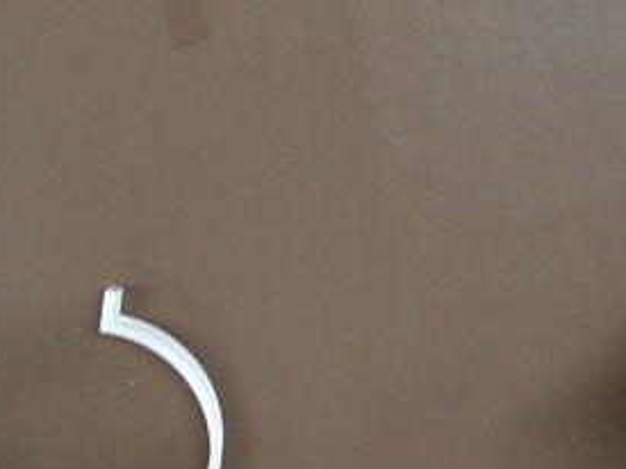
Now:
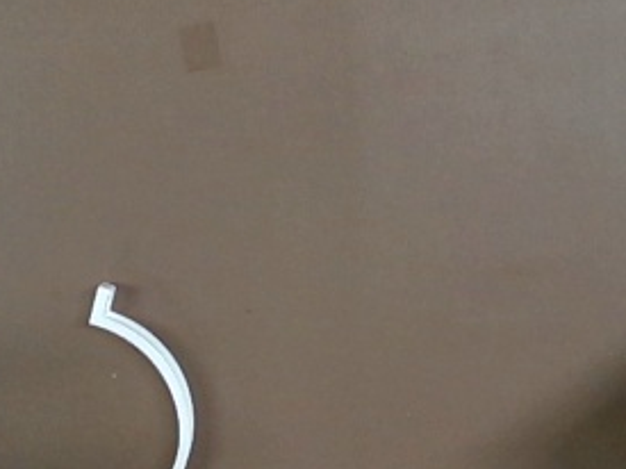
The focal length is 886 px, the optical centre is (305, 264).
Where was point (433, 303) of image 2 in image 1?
[463, 269]
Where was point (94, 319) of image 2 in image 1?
[104, 326]
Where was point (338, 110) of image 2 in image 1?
[341, 73]
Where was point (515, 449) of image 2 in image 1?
[564, 413]
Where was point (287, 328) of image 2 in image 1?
[311, 313]
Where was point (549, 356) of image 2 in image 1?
[590, 311]
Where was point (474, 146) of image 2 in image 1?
[490, 97]
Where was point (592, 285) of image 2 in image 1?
out of view
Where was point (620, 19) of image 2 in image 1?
out of view
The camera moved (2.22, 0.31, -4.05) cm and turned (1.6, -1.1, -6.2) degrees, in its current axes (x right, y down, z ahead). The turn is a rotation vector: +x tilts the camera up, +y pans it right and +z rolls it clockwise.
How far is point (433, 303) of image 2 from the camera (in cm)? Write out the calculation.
Same point in image 1: (463, 269)
Lens distortion: small
With the camera's turn undone = (463, 269) rotated by (-1.6, 1.1, 6.2) degrees = (478, 312)
Disparity in x = 478 − 433 = 45 px
Pixels from centre = 478 − 305 = 173 px
Depth = (focal length × move right − pixels from centre × move ahead) / disparity = (886 × 2.22 − 173 × (-4.05)) / 45 = (1966.92 − (-700.65)) / 45 = 2667.57 / 45 = 59.3 cm
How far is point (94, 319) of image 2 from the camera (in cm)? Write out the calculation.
Same point in image 1: (104, 326)
Lens distortion: small
With the camera's turn undone = (104, 326) rotated by (-1.6, 1.1, 6.2) degrees = (115, 329)
Disparity in x = 115 − 94 = 21 px
Pixels from centre = 115 − 305 = -190 px
Depth = (focal length × move right − pixels from centre × move ahead) / disparity = (886 × 2.22 − (-190) × (-4.05)) / 21 = (1966.92 − 769.5) / 21 = 1197.42 / 21 = 57.0 cm
